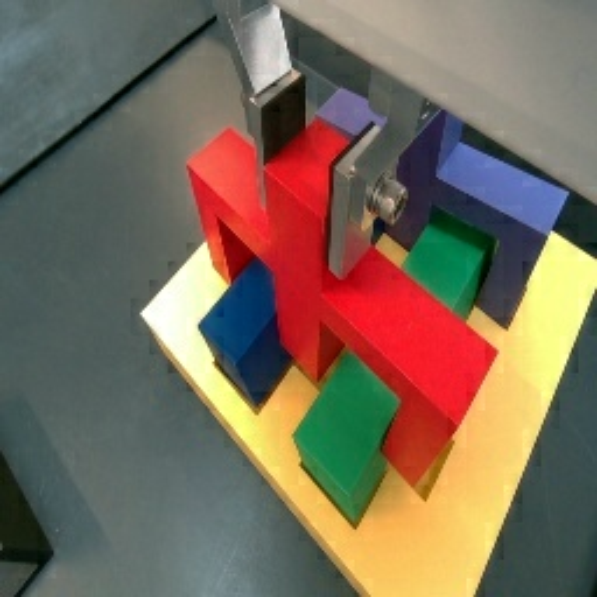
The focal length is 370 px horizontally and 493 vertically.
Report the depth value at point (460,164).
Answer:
21.5 centimetres.
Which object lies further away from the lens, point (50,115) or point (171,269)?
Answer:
Point (50,115).
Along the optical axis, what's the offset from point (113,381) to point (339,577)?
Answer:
-5.5 centimetres.
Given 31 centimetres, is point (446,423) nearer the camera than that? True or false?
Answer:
True.
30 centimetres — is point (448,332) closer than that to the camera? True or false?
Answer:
True.
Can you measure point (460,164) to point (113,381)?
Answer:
27.6 centimetres.
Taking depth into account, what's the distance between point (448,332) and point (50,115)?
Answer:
43.2 centimetres.
